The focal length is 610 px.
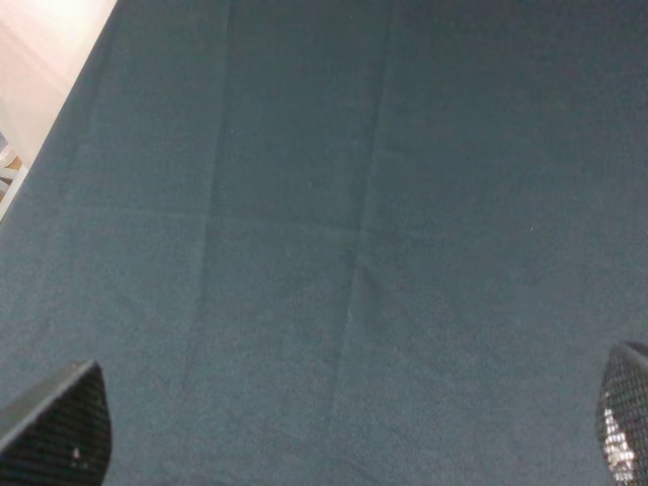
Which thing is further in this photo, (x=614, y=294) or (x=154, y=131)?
(x=154, y=131)

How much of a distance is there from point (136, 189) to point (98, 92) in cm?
9.6

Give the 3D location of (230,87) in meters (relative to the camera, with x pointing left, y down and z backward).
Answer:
(0.070, -0.115, -0.467)

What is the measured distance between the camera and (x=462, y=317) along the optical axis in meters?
0.376

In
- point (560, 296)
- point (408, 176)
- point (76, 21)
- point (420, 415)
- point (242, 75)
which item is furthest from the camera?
point (76, 21)

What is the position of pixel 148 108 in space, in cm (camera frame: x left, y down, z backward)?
(12.9, -9.6, -45.5)

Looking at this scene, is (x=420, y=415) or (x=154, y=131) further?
(x=154, y=131)

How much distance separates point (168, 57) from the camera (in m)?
0.481

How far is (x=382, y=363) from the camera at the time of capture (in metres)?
0.361

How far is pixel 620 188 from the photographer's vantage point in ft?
1.390

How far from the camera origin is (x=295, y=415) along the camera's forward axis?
1.136 feet

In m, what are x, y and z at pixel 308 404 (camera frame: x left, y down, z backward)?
(0.008, 0.093, -0.349)

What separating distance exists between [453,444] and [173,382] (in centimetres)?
16.0

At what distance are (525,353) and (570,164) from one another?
148 millimetres

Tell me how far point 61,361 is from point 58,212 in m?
0.105

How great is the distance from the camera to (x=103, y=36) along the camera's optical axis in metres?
0.492

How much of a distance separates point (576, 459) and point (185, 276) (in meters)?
0.248

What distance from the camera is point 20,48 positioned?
553mm

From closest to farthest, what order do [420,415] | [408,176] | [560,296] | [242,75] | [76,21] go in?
[420,415] < [560,296] < [408,176] < [242,75] < [76,21]

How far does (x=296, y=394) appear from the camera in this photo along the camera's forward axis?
0.352 meters

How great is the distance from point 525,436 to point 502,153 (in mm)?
196

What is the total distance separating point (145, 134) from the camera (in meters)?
0.443
